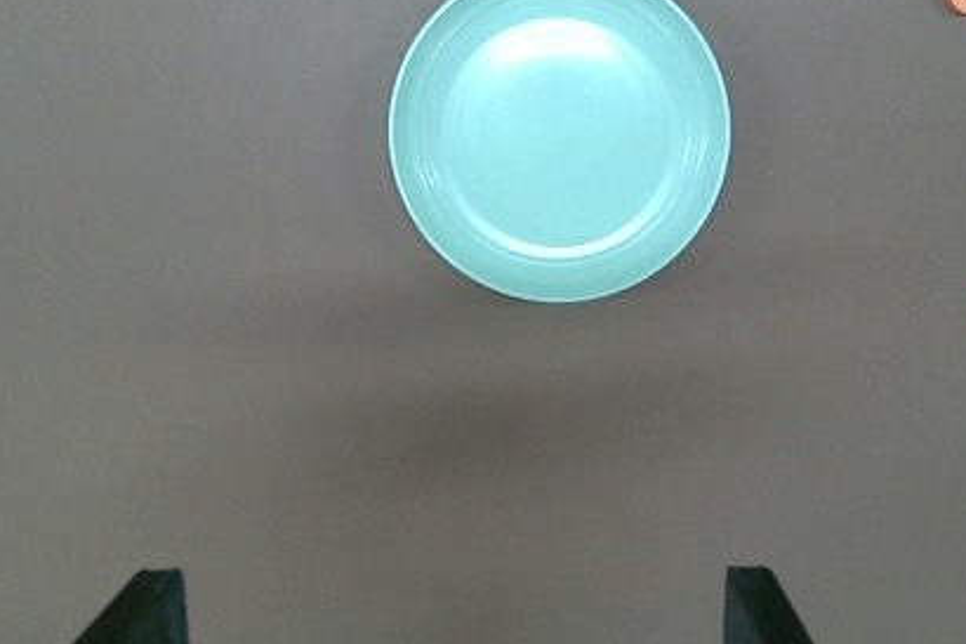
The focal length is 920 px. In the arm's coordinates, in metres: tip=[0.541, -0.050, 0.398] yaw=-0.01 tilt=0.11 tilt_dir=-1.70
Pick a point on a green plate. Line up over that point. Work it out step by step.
Green plate: pixel (559, 114)
Spot straight below the gripper: (508, 215)
Offset right in the image ≈ 0.031 m
Offset up in the image ≈ 0.059 m
Image right, in the arm's axes = (cos(yaw), sin(yaw)) = (cos(-0.01), sin(-0.01)) = (1.000, -0.010)
Image up, in the arm's axes = (-sin(yaw), cos(yaw)) = (0.010, 1.000)
Move = offset right × image right + offset up × image up = 0.031 × (1.000, -0.010) + 0.059 × (0.010, 1.000) = (0.032, 0.059) m
Goal = tip + move = (0.541, -0.050) + (0.032, 0.059) = (0.573, 0.009) m
Distance to move = √(0.032² + 0.059²) = 0.067 m
Lined up before the move (within 0.02 m)? 0.067 ≥ 0.02, so no
